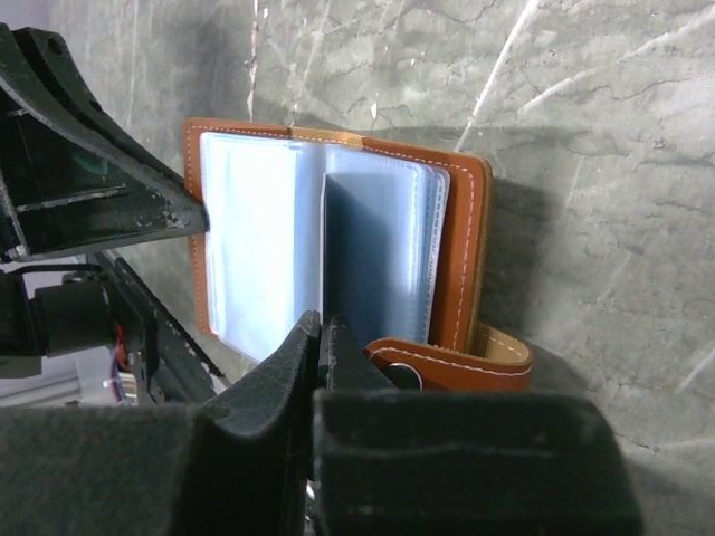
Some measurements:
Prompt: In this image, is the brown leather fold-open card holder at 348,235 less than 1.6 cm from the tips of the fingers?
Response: no

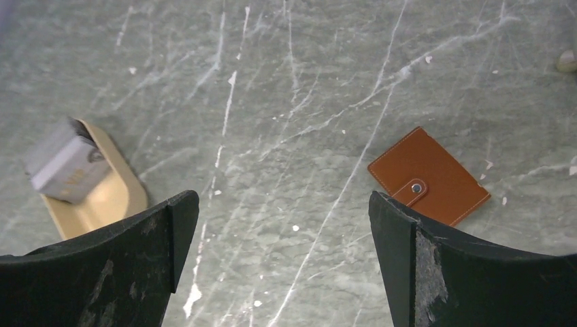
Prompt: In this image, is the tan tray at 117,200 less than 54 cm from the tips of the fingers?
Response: yes

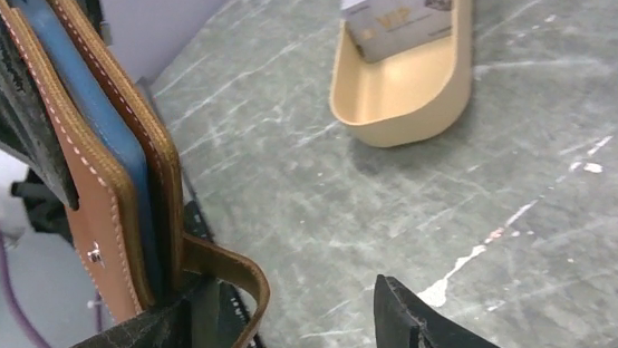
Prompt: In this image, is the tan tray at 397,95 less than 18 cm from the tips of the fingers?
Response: no

